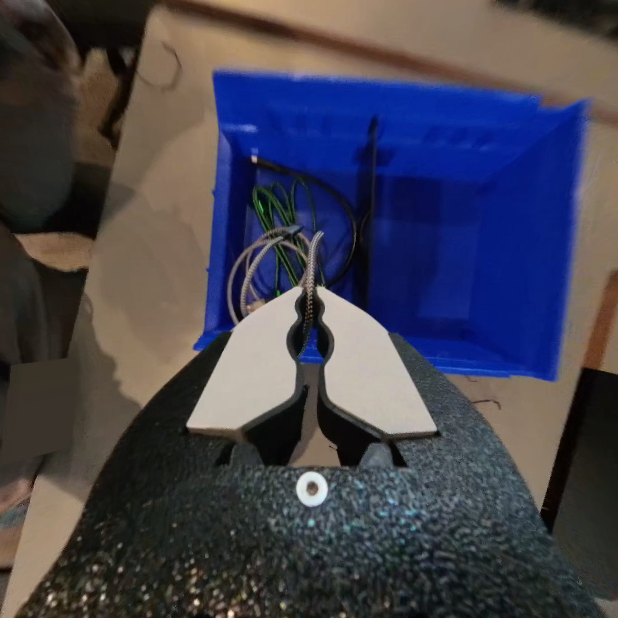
Need the farther of the surface at (566, 38) and the surface at (533, 328) from the camera.
Answer:
the surface at (566, 38)
Report the depth value at the surface at (460, 431). I need it in centimetres.
Answer:
approximately 6 cm
Could you figure out which of the surface at (133, 534) and the surface at (491, 182) is farther away?
Answer:
the surface at (491, 182)
What's the range from the camera to the surface at (309, 17)? I need it in centimetres.
Answer:
approximately 28 cm
How far does the surface at (456, 124) lie from the point of view of this shot? I need it in centimetres.
Answer:
approximately 22 cm
